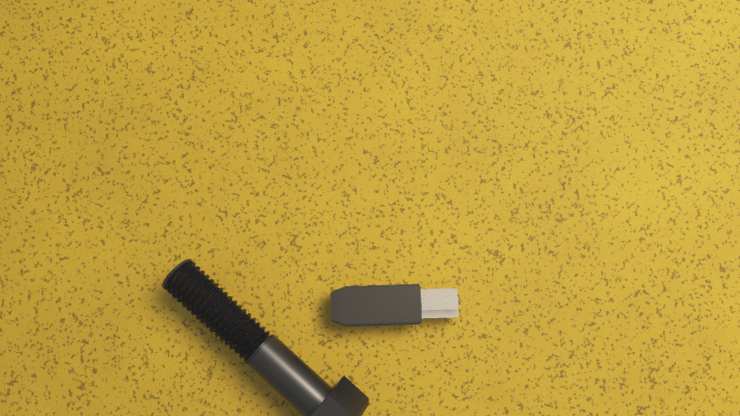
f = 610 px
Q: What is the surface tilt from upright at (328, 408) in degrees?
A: 90
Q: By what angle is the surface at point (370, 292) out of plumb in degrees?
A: 87
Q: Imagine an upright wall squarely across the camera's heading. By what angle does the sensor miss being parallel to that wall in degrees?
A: 82
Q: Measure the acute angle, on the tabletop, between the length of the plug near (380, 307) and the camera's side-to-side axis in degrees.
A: 2
